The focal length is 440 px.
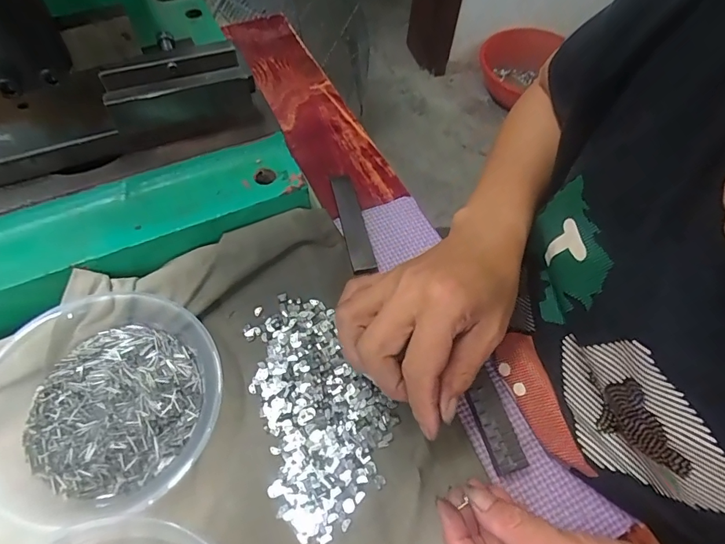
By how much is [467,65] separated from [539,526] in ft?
5.245

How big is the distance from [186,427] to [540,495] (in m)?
0.210

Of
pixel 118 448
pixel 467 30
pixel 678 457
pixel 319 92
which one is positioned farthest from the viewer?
pixel 467 30

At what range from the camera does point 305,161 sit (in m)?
0.392

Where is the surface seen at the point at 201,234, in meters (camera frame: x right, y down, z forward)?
(-0.109, -0.026, 0.299)

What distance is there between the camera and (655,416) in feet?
0.677

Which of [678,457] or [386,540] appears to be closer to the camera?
[678,457]

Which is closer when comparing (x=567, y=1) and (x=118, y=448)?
(x=118, y=448)

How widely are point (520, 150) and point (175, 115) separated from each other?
0.249m

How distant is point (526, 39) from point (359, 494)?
65.65 inches

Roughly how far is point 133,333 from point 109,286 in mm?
36

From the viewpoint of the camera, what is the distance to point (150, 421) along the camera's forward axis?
9.70 inches

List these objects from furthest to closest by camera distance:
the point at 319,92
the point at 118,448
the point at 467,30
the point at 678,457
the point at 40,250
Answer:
the point at 467,30 > the point at 319,92 > the point at 40,250 > the point at 118,448 > the point at 678,457

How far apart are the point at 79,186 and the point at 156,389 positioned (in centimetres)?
14.3

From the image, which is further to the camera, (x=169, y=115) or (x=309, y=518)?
(x=169, y=115)

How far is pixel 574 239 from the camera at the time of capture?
0.840 ft

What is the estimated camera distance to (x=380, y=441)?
269 mm

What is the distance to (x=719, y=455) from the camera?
185 mm

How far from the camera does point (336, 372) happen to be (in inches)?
11.20

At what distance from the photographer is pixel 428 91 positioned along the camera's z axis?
1568 millimetres

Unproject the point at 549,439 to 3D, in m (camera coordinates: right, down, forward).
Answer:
(0.111, 0.099, 0.262)

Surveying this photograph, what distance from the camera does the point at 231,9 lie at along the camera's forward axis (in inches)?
35.75

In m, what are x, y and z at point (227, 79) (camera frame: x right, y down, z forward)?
(-0.084, -0.120, 0.277)
